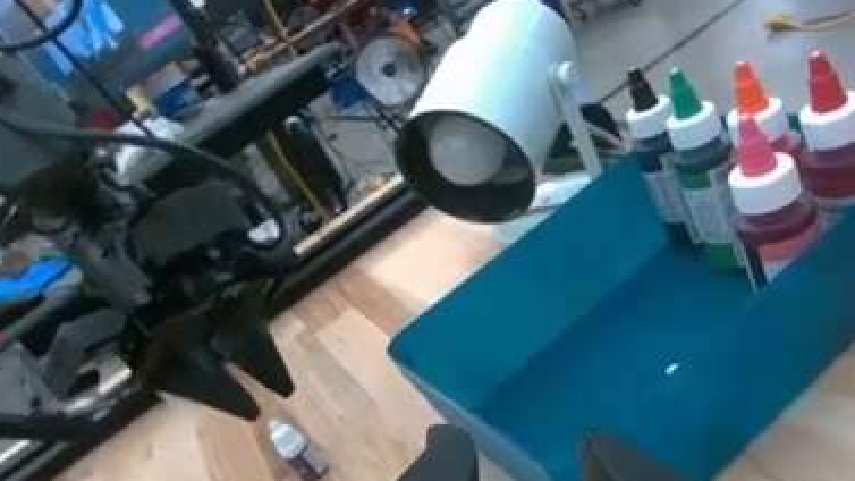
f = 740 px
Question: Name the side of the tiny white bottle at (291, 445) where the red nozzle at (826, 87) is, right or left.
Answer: right

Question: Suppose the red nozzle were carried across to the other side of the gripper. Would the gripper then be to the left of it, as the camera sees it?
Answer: no

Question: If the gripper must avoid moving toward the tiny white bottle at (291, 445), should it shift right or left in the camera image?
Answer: right

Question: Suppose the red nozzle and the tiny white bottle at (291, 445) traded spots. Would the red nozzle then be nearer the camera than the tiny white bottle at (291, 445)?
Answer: no

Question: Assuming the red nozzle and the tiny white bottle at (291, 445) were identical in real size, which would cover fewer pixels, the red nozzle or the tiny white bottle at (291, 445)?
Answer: the tiny white bottle

